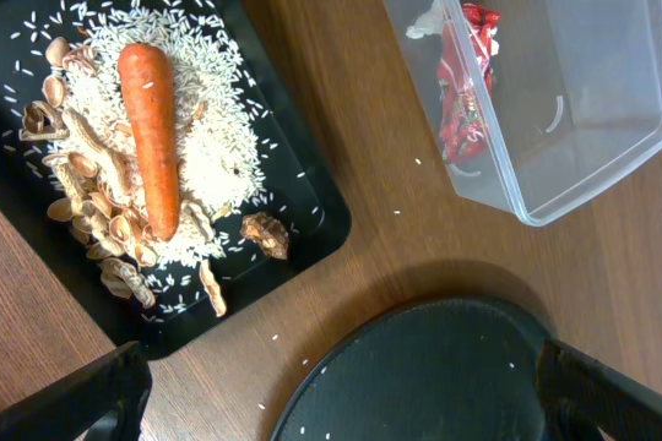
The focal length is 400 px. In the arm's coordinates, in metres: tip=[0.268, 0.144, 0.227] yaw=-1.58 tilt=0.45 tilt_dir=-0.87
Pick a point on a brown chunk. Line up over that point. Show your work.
Brown chunk: at (266, 233)
Spot straight below the gripper: (241, 216)
Gap right in the image ≈ 0.016 m
Gap up in the image ≈ -0.012 m
Image right, in the arm's axes = (cos(yaw), sin(yaw)) = (cos(-1.58), sin(-1.58)) = (-0.009, -1.000)
Image up, in the arm's axes = (-sin(yaw), cos(yaw)) = (1.000, -0.009)
Move = gap right × image right + gap up × image up = 0.016 × (-0.009, -1.000) + (-0.012) × (1.000, -0.009) = (-0.012, -0.016) m
Goal = tip + move = (0.268, 0.144) + (-0.012, -0.016) = (0.256, 0.128) m
Length of the move = √((-0.012)² + (-0.016)²) = 0.02000 m
Lined up before the move (within 0.02 m)? 0.02000 ≥ 0.02, so no
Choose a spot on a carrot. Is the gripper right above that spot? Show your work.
Carrot: at (156, 129)
Spot straight below the gripper: (241, 216)
Gap right in the image ≈ -0.056 m
Gap up in the image ≈ 0.064 m
Image right, in the arm's axes = (cos(yaw), sin(yaw)) = (cos(-1.58), sin(-1.58)) = (-0.009, -1.000)
Image up, in the arm's axes = (-sin(yaw), cos(yaw)) = (1.000, -0.009)
Move = gap right × image right + gap up × image up = -0.056 × (-0.009, -1.000) + 0.064 × (1.000, -0.009) = (0.065, 0.055) m
Goal = tip + move = (0.268, 0.144) + (0.065, 0.055) = (0.333, 0.199) m
Length of the move = √(0.065² + 0.055²) = 0.085 m
Lined up (within 0.02 m)? 0.085 ≥ 0.02, so no
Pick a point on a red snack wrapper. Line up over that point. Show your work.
Red snack wrapper: at (457, 74)
Spot straight below the gripper: (241, 216)
Gap right in the image ≈ 0.137 m
Gap up in the image ≈ 0.103 m
Image right, in the arm's axes = (cos(yaw), sin(yaw)) = (cos(-1.58), sin(-1.58)) = (-0.009, -1.000)
Image up, in the arm's axes = (-sin(yaw), cos(yaw)) = (1.000, -0.009)
Move = gap right × image right + gap up × image up = 0.137 × (-0.009, -1.000) + 0.103 × (1.000, -0.009) = (0.102, -0.138) m
Goal = tip + move = (0.268, 0.144) + (0.102, -0.138) = (0.370, 0.006) m
Length of the move = √(0.102² + (-0.138)²) = 0.172 m
Lined up before the move (within 0.02 m)? 0.172 ≥ 0.02, so no
